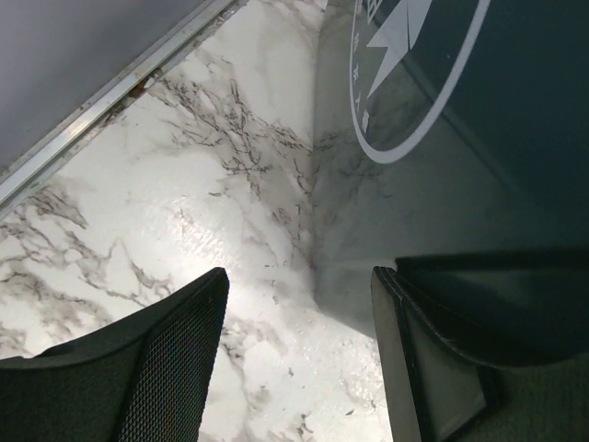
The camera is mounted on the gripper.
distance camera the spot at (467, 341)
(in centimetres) It's about 8 centimetres away.
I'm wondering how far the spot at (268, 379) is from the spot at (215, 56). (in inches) Roughly 10 inches.
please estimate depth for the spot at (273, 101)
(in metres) That's 0.33 metres.
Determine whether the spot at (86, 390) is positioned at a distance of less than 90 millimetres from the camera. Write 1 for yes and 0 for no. 1
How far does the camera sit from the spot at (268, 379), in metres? The depth is 0.29 metres.
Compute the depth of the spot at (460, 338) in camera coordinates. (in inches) 3 inches.
